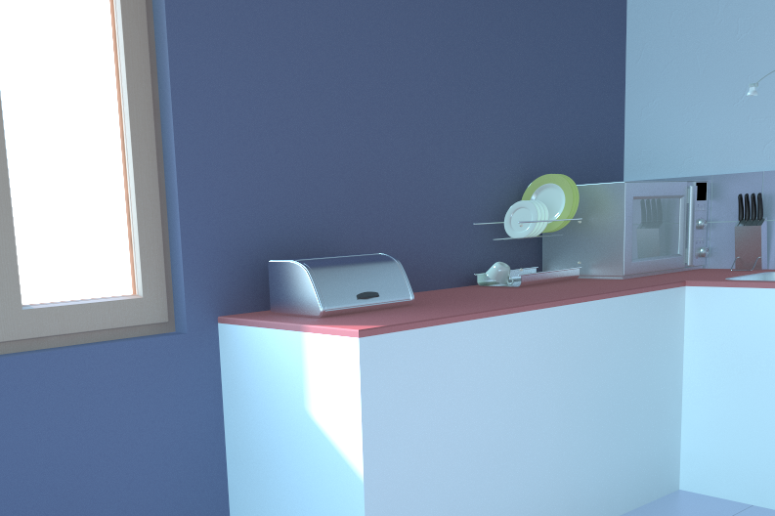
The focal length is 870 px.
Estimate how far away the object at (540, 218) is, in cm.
314.5
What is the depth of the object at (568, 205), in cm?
322.7
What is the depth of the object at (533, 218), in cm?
313.0
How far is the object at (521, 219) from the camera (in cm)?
311.4
